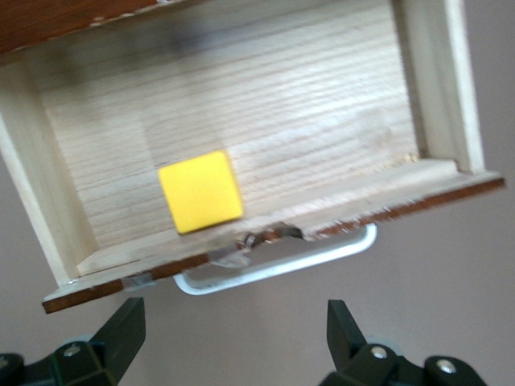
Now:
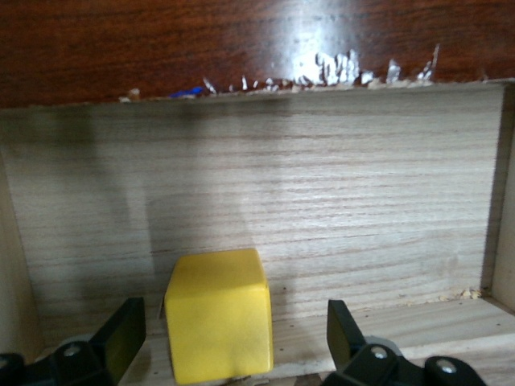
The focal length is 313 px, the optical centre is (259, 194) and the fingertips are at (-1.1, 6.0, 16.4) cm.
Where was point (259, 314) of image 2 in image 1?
[224, 172]
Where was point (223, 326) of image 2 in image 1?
[201, 185]
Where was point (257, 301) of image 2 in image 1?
[220, 163]
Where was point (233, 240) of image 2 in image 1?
[209, 146]
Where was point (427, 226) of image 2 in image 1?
[356, 107]
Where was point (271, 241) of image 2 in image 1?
[237, 142]
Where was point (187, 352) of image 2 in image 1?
[181, 209]
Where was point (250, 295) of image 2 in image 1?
[215, 159]
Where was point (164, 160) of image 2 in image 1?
[149, 98]
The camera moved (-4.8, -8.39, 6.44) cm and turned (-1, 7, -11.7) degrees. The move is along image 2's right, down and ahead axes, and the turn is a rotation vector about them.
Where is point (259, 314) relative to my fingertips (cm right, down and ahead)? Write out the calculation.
In image 1: (224, 172)
Lens distortion: small
Corrected for the turn = (224, 172) rotated by (1, -7, 11.7) degrees = (191, 155)
Disparity in y = 155 - 314 = -159 px
Pixels from centre = 155 - 194 = -39 px
Depth = (focal length * move down - pixels from centre * move ahead) / disparity = (313 * (-8.39) - (-39) * 6.44) / (-159) = (-2626.07 - (-251.16)) / (-159) = -2374.91 / (-159) = 14.9 cm
Right of the camera = (x - centre x) * depth / focal length = (259 - 259) * 14.9 / 313 = 0.0 cm
Down from the camera = (y - centre y) * depth / focal length = (314 - 194) * 14.9 / 313 = 5.7 cm
Offset = (right, down, depth) - fingertips = (0.0, 5.7, 14.9) - (-1.1, 6.0, 16.4) = (1.1, -0.3, -1.5) cm
Between the fingers? yes
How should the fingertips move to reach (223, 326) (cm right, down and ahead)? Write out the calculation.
In image 1: (201, 185)
Lens distortion: small
Corrected for the turn = (201, 185) rotated by (1, -7, 11.7) degrees = (164, 163)
Disparity in y = 163 - 326 = -163 px
Pixels from centre = 163 - 194 = -31 px
Depth = (focal length * move down - pixels from centre * move ahead) / disparity = (313 * (-8.39) - (-31) * 6.44) / (-163) = (-2626.07 - (-199.64)) / (-163) = -2426.43 / (-163) = 14.9 cm
Right of the camera = (x - centre x) * depth / focal length = (223 - 259) * 14.9 / 313 = -1.7 cm
Down from the camera = (y - centre y) * depth / focal length = (326 - 194) * 14.9 / 313 = 6.3 cm
Offset = (right, down, depth) - fingertips = (-1.7, 6.3, 14.9) - (-1.1, 6.0, 16.4) = (-0.6, 0.3, -1.5) cm
Between the fingers? yes
